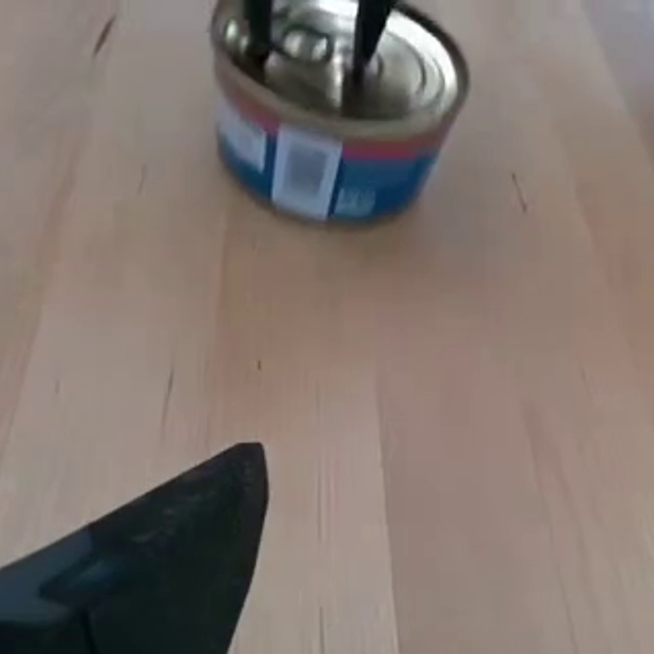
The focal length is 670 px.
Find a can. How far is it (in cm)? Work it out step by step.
Pixel: (329, 146)
Opposite edges: (218, 110), (456, 110)
Size in the image = 456 - 218 = 238 px
Physical size ≈ 7.9 cm
Depth = focal length × physical size / size in the image = 670 × 7.9 / 238 = 22.2 cm
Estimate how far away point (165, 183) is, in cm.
22.4
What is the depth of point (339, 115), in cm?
20.6
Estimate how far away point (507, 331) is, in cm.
22.7
